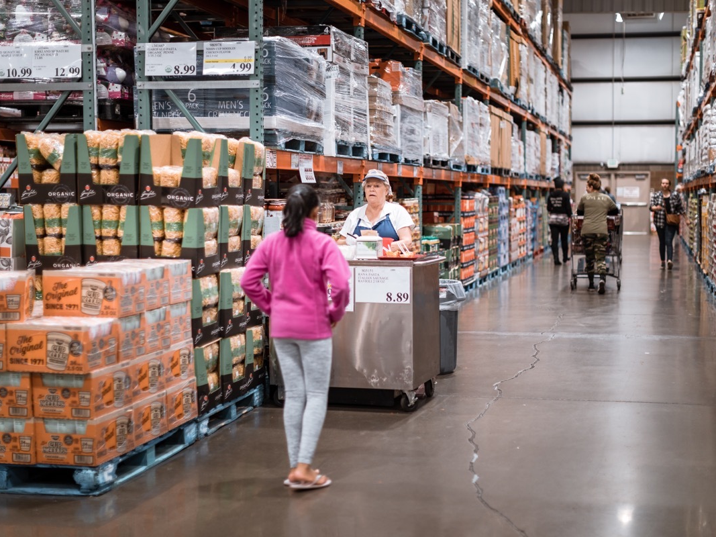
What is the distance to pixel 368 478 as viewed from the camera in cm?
488

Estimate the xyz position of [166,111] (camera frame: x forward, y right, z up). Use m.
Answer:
(7.09, -1.52, 1.24)

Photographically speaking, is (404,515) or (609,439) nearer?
(404,515)

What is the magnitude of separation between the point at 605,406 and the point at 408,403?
4.81 ft

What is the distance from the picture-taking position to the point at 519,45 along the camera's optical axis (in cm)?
1857

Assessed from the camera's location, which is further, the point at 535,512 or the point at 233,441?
the point at 233,441

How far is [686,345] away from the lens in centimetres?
926

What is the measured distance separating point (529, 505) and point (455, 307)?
3.35 m

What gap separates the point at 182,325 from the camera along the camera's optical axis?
545cm

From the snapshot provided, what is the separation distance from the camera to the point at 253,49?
21.7 feet

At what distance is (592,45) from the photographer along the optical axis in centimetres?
3532

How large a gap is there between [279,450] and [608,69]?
32827mm

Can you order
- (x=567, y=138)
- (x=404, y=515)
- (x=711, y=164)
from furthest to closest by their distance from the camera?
(x=567, y=138) → (x=711, y=164) → (x=404, y=515)

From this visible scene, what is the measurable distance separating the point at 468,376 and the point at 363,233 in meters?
1.62

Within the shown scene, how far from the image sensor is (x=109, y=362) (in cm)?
467

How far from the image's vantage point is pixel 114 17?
712 centimetres

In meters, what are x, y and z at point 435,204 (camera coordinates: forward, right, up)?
(14.77, 1.27, 1.06)

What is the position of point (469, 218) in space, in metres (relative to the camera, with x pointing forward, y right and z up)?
(15.25, 1.90, 0.85)

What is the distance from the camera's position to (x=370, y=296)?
6.36 metres

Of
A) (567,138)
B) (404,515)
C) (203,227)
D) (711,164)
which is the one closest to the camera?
(404,515)

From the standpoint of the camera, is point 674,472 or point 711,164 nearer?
point 674,472

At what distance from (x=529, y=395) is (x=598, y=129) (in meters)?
30.5

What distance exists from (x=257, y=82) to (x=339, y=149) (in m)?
2.07
